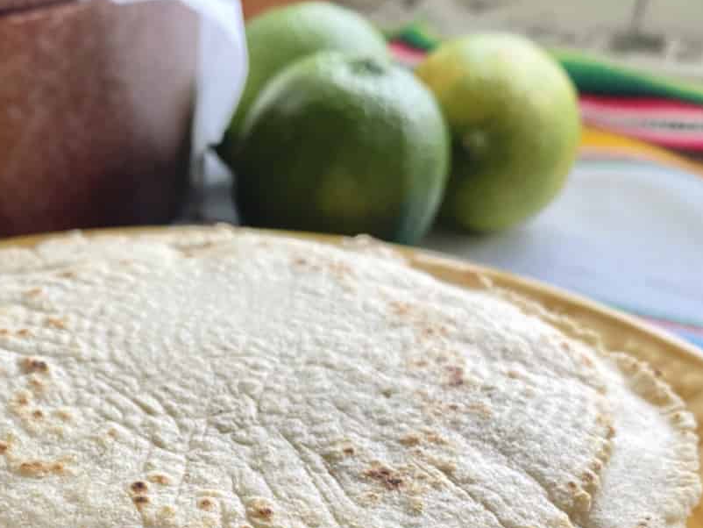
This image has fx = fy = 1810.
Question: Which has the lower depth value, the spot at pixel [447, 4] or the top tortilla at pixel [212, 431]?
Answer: The top tortilla at pixel [212, 431].

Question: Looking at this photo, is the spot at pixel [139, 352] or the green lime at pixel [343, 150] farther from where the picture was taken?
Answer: The green lime at pixel [343, 150].

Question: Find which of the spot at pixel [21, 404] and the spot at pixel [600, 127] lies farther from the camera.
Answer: The spot at pixel [600, 127].

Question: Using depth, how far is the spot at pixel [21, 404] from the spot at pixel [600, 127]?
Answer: About 0.303 m.

